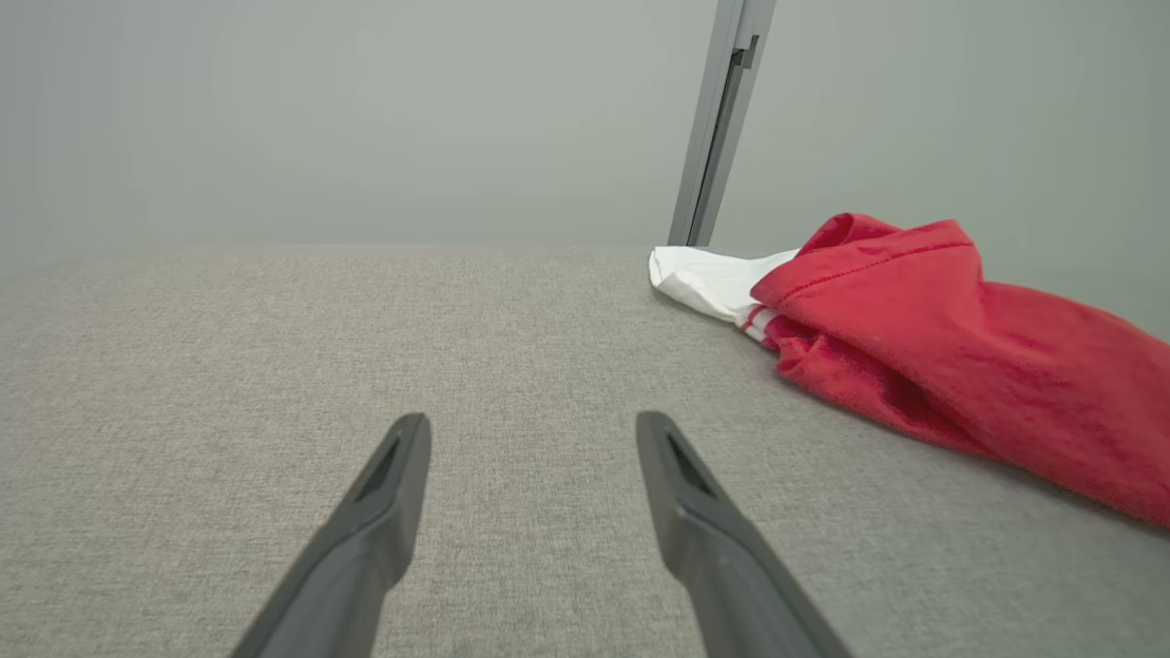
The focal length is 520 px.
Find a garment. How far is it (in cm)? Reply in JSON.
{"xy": [978, 345], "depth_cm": 20.2}
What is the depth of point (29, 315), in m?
0.29
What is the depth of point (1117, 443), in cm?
18.6
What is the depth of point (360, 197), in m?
0.64
